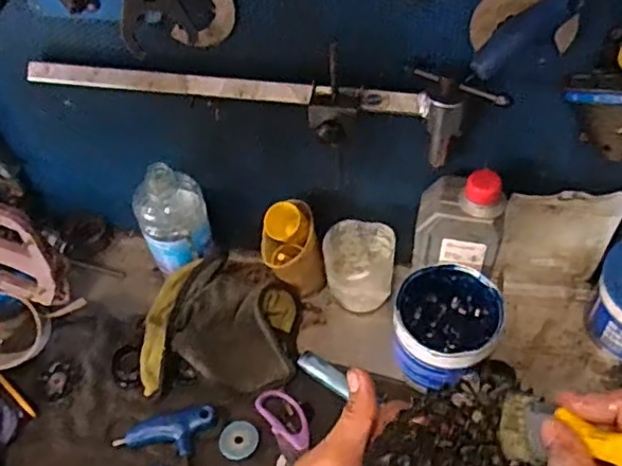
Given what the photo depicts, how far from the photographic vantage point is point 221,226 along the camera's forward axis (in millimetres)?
706

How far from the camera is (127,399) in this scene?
659 mm

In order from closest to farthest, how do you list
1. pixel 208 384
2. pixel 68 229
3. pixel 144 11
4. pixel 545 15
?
1. pixel 545 15
2. pixel 144 11
3. pixel 208 384
4. pixel 68 229

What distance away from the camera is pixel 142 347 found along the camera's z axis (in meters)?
0.659

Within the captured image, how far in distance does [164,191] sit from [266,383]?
8.64 inches

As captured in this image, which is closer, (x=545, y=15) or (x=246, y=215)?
(x=545, y=15)

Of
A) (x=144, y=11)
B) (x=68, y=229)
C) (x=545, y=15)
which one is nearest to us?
(x=545, y=15)

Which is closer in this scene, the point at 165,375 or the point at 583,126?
the point at 583,126

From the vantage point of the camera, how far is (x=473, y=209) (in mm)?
587

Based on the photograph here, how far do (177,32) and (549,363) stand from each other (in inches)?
18.88

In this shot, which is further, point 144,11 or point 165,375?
point 165,375

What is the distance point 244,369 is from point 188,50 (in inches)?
13.08

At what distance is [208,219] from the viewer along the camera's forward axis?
0.690 m

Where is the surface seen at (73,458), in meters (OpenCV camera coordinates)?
(-0.231, 0.219, 0.620)

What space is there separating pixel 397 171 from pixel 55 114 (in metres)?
0.361

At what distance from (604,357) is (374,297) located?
0.788ft

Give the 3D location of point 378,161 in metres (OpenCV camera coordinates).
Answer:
(0.067, -0.070, 0.626)

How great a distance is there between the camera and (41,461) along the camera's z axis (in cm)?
62.4

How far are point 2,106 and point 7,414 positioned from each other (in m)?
0.319

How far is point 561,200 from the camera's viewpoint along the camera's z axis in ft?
1.966

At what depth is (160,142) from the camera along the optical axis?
0.660 metres

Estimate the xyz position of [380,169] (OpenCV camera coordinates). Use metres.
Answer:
(0.069, -0.062, 0.631)

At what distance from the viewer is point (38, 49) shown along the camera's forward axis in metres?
0.610
